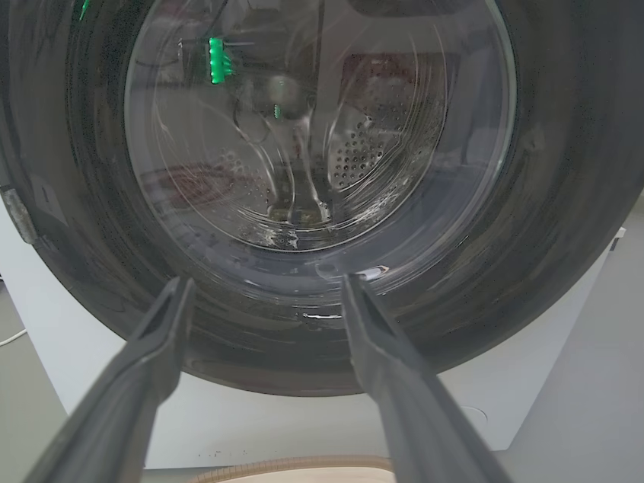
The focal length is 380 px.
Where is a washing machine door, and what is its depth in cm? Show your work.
Location: (582, 175)
Edge pixels: (7, 198), (636, 198)
Size in the image = 636 − 7 = 629 px
Physical size ≈ 47.8 cm
Distance from the camera = focal length × physical size / size in the image = 380 × 47.8 / 629 = 28.9 cm
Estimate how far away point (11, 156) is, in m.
0.265
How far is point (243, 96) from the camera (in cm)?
31.9
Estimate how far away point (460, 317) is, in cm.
34.1
